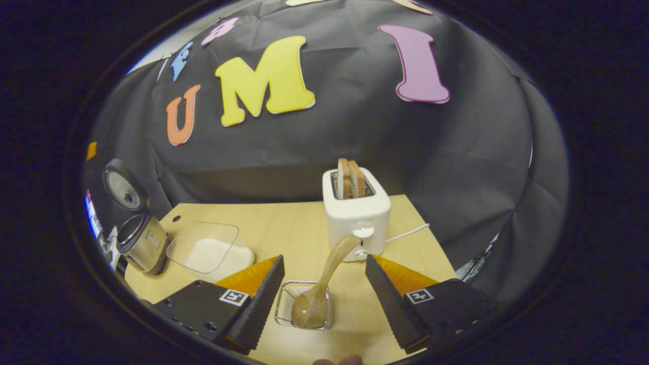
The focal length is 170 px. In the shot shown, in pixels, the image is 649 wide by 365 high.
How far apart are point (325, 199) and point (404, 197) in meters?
0.357

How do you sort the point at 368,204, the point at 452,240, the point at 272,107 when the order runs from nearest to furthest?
the point at 368,204 → the point at 272,107 → the point at 452,240

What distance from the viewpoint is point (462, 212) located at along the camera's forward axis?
16.32 inches

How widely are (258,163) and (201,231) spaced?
12.09 inches

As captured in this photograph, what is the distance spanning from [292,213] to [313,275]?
0.285 m

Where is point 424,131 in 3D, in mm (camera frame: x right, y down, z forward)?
(282, -206, 361)

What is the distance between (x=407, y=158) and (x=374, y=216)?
284mm

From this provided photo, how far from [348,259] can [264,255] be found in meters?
0.212

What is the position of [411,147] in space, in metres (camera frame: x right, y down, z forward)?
(0.255, -0.163, 0.405)

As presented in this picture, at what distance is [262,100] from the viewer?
38.9 cm

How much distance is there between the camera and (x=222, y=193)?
655mm

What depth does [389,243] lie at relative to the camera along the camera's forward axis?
0.370 metres

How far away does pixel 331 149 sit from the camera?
441 mm

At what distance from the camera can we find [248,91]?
377mm

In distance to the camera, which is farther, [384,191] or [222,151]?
[222,151]

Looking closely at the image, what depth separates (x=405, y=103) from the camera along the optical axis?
0.315 m

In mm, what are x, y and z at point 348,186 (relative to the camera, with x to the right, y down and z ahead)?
(56, -28, 346)

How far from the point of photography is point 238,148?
0.500 metres

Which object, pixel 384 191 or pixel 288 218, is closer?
pixel 384 191

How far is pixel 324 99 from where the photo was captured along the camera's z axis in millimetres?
356

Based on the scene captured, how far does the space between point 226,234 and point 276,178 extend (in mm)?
272

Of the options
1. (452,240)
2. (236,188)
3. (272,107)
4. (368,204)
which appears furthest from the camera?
(236,188)

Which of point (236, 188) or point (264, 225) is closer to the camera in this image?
point (264, 225)
